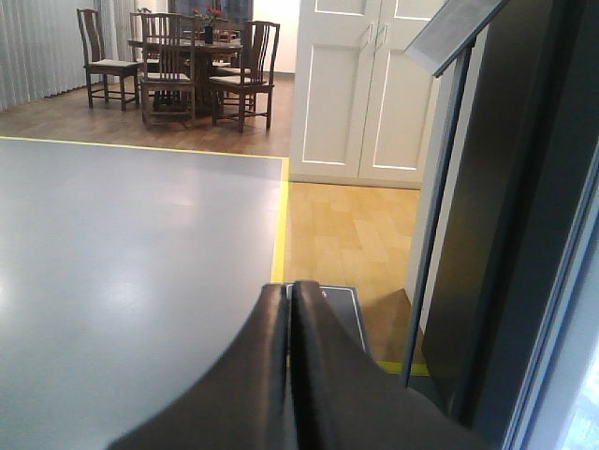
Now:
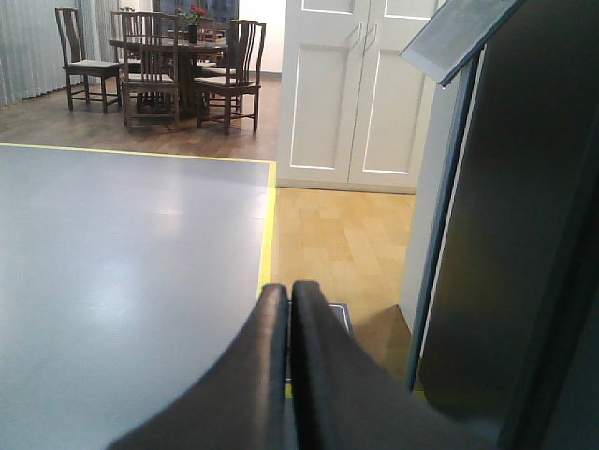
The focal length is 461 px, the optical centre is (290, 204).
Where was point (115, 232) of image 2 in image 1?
[137, 220]
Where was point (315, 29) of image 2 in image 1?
[328, 30]
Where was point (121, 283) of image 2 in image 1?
[144, 266]
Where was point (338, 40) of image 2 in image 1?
[350, 41]
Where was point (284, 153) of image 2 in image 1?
[296, 149]
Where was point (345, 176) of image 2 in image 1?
[356, 171]
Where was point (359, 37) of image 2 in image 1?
[370, 38]
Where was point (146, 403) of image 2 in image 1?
[171, 369]
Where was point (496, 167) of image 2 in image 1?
[490, 153]
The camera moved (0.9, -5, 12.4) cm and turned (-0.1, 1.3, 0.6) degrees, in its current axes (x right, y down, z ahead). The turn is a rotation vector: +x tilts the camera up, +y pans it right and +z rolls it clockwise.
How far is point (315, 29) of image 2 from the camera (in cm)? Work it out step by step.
Match in image 1: (328, 30)
Lens distortion: small
With the camera's turn undone = (328, 30) rotated by (0.1, -1.3, -0.6) degrees = (316, 29)
Shift in x = 316 - 315 = 1 px, too small to triangulate
Estimated depth ~ 277.0 cm
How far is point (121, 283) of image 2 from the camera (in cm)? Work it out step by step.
Match in image 1: (144, 266)
Lens distortion: small
With the camera's turn undone = (144, 266) rotated by (0.1, -1.3, -0.6) degrees = (133, 267)
Shift in y = 267 - 283 = -16 px
Pixels from centre = 267 - 204 = 63 px
Depth = (focal length * move down - pixels from centre * move ahead) / shift = (461 * (-5) - 63 * 12.4) / (-16) = (-2305 - 781.2) / (-16) = -3086.2 / (-16) = 192.9 cm
